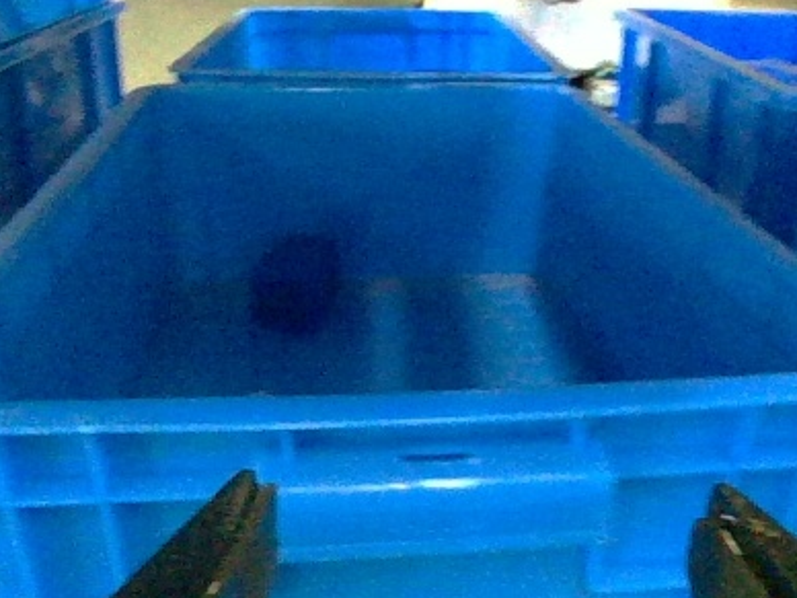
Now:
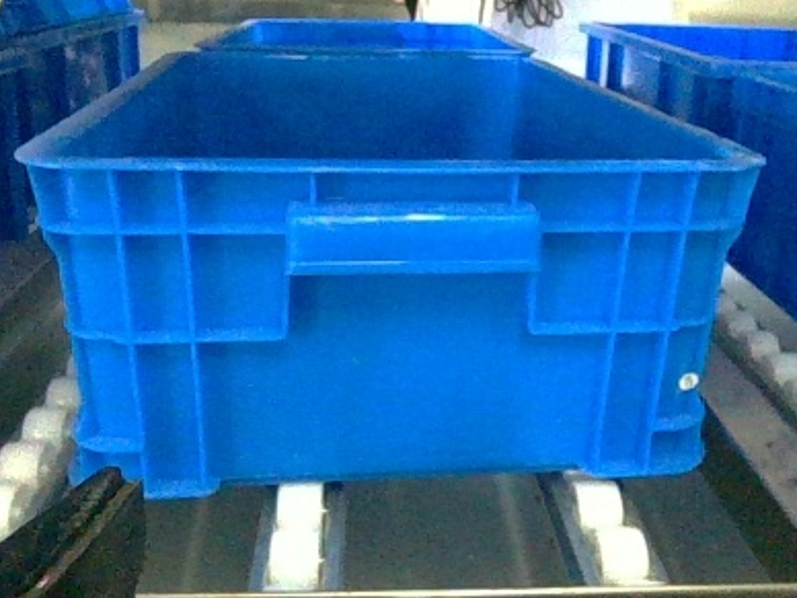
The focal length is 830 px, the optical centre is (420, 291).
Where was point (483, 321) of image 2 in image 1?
[527, 578]
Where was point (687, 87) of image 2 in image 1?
[747, 116]
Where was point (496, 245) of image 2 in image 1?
[550, 514]
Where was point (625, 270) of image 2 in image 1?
hidden
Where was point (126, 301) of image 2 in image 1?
[29, 584]
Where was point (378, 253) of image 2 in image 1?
[383, 532]
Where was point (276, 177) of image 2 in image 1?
[233, 430]
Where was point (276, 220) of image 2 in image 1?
hidden
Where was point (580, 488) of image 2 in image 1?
out of view
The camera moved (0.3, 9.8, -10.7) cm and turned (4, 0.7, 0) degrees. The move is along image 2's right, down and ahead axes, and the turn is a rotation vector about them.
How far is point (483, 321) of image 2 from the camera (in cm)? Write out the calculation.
In image 1: (527, 578)
Lens distortion: small
With the camera's turn undone = (527, 578) rotated by (-4, -0.7, 0) degrees = (519, 644)
Disparity in y = 644 - 321 = 323 px
Pixels from centre = 644 - 291 = 353 px
Depth = (focal length · move down - pixels from centre · move ahead) / disparity = (830 · 9.8 - 353 · (-10.7)) / 323 = (8134 - (-3777.1)) / 323 = 11911.1 / 323 = 36.9 cm
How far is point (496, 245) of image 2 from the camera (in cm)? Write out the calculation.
In image 1: (550, 514)
Lens distortion: small
With the camera's turn undone = (550, 514) rotated by (-4, -0.7, 0) degrees = (542, 577)
Disparity in y = 577 - 245 = 332 px
Pixels from centre = 577 - 291 = 286 px
Depth = (focal length · move down - pixels from centre · move ahead) / disparity = (830 · 9.8 - 286 · (-10.7)) / 332 = (8134 - (-3060.2)) / 332 = 11194.2 / 332 = 33.7 cm
